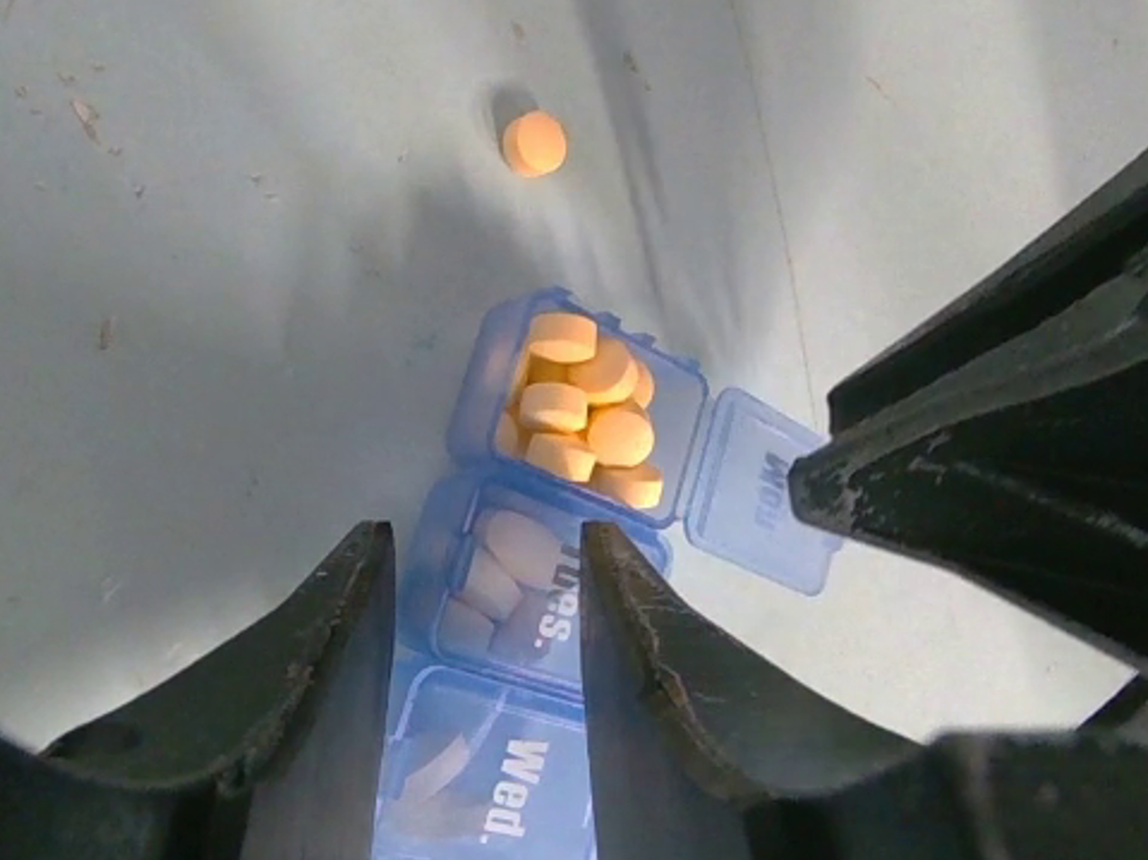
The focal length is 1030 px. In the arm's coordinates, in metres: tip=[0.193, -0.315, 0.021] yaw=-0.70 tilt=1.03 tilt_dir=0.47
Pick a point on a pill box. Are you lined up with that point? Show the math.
Pill box: at (487, 762)
Where the gripper would land if lowered vertically: (487, 554)
Gap right in the image ≈ -0.002 m
Gap up in the image ≈ -0.029 m
Image right, in the arm's axes = (cos(yaw), sin(yaw)) = (cos(-0.70), sin(-0.70)) = (0.765, -0.644)
Image up, in the arm's axes = (-sin(yaw), cos(yaw)) = (0.644, 0.765)
Move = gap right × image right + gap up × image up = -0.002 × (0.765, -0.644) + (-0.029) × (0.644, 0.765) = (-0.020, -0.021) m
Goal = tip + move = (0.193, -0.315) + (-0.020, -0.021) = (0.173, -0.336) m
Distance to move = √((-0.020)² + (-0.021)²) = 0.029 m
Lined up (within 0.02 m)? 0.029 ≥ 0.02, so no
